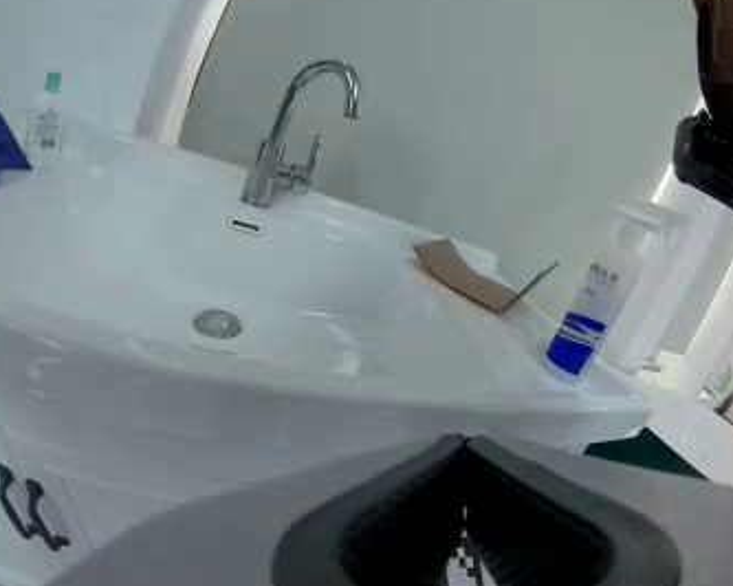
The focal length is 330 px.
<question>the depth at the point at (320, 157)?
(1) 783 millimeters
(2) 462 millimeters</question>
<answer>1</answer>
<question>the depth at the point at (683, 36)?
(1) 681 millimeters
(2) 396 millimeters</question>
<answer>1</answer>
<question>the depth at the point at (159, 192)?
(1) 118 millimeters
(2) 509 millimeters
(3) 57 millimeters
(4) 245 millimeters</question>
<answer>2</answer>
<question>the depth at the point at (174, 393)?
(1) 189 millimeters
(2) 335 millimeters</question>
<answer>1</answer>
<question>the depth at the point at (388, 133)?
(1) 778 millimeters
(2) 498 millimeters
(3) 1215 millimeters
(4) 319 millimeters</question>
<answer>1</answer>
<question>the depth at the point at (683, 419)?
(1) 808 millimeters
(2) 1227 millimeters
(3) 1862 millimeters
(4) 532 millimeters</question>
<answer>1</answer>
